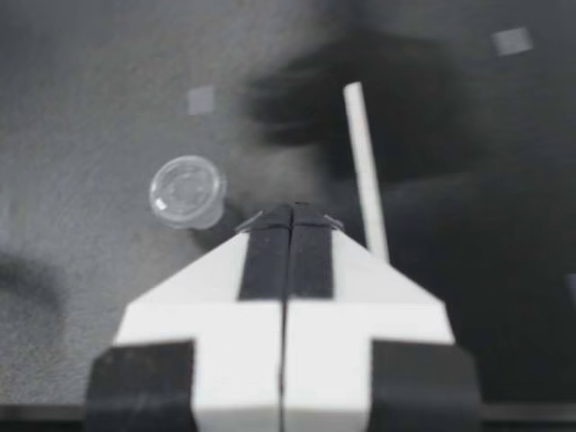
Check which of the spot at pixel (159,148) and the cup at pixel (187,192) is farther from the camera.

spot at pixel (159,148)

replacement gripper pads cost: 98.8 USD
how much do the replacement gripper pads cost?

They cost 98.8 USD.

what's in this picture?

A black and white gripper is over a dark surface with a small clear plastic cup and a thin white stick on it.

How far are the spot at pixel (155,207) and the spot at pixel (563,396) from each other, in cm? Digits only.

25.1

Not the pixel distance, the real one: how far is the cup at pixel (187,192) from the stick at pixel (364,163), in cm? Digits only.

11.5

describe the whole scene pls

The view looks down on a dark, speckled surface, with a black and white gripper coming in from the bottom. A small clear cup is to the left of the gripper tips, and a thin white stick runs up from behind the gripper on the right. There are also a few small light squares on the surface and some dark shadows.

